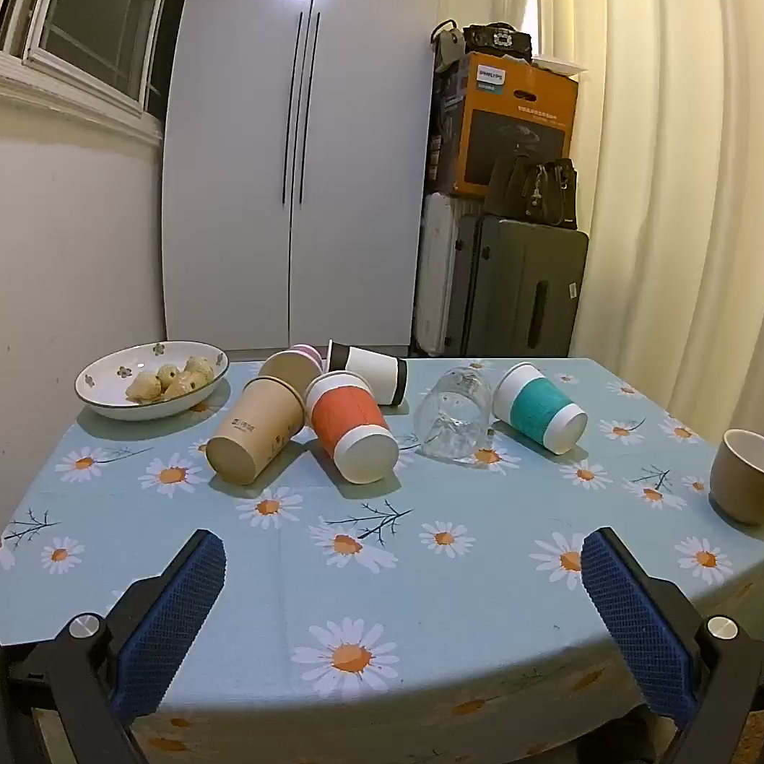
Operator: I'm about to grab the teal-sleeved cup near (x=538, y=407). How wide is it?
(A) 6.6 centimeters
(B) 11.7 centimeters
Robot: A
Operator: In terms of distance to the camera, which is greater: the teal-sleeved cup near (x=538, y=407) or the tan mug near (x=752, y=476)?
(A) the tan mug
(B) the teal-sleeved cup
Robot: B
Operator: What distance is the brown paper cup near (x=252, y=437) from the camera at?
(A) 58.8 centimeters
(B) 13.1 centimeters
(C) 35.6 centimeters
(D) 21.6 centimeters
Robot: C
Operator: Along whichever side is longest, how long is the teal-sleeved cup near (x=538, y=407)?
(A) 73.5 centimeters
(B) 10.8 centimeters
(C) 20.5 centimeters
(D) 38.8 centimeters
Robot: B
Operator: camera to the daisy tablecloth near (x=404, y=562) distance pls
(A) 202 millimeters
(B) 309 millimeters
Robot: B
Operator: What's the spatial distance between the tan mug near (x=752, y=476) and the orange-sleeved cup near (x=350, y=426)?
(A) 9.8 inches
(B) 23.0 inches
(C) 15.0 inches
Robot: C
